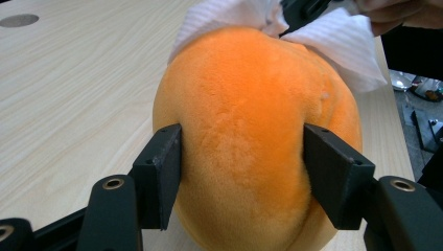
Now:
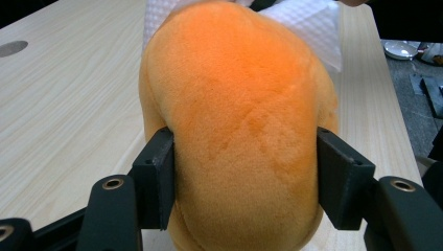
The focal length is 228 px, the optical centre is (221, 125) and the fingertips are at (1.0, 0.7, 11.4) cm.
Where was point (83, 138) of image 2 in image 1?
[88, 117]
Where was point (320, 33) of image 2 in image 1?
[349, 47]
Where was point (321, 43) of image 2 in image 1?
[352, 56]
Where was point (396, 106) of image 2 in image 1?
[399, 128]
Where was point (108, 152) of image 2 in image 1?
[112, 134]
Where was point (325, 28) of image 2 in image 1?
[354, 42]
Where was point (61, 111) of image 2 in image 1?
[67, 88]
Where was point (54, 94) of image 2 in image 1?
[62, 71]
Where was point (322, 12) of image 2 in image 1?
[348, 26]
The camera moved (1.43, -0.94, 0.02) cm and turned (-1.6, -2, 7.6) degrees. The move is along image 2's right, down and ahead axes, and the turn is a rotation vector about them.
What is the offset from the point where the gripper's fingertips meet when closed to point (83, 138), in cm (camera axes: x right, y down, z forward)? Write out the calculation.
Same point in image 1: (88, 117)
Lens distortion: small
Corrected for the turn = (88, 117) rotated by (1.6, 2, -7.6) degrees = (98, 128)
Shift in x = 98 - 83 = 15 px
Pixels from centre = 98 - 221 = -123 px
Depth = (focal length · move right - pixels from centre · move ahead) / shift = (228 · 1.43 - (-123) · 0.02) / 15 = (326.04 - (-2.46)) / 15 = 328.5 / 15 = 21.9 cm
Right of the camera ≈ -13.4 cm
Down from the camera ≈ 1.2 cm
Offset = (right, down, depth) - fingertips = (-13.4, 1.2, 21.9) - (1.0, 0.7, 11.4) = (-14.4, 0.5, 10.5) cm
Between the fingers? no
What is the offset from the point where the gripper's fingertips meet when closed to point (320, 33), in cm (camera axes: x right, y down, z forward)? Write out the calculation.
Same point in image 1: (349, 47)
Lens distortion: small
Corrected for the turn = (349, 47) rotated by (1.6, 2, -7.6) degrees = (349, 21)
Shift in x = 349 - 320 = 29 px
Pixels from centre = 349 - 221 = 128 px
Depth = (focal length · move right - pixels from centre · move ahead) / shift = (228 · 1.43 - 128 · 0.02) / 29 = (326.04 - 2.56) / 29 = 323.48 / 29 = 11.2 cm
Right of the camera = (x - centre x) · depth / focal length = (320 - 221) · 11.2 / 228 = 4.9 cm
Down from the camera = (y - centre y) · depth / focal length = (33 - 125) · 11.2 / 228 = -4.5 cm
Offset = (right, down, depth) - fingertips = (4.9, -4.5, 11.2) - (1.0, 0.7, 11.4) = (3.9, -5.2, -0.2) cm
Between the fingers? no
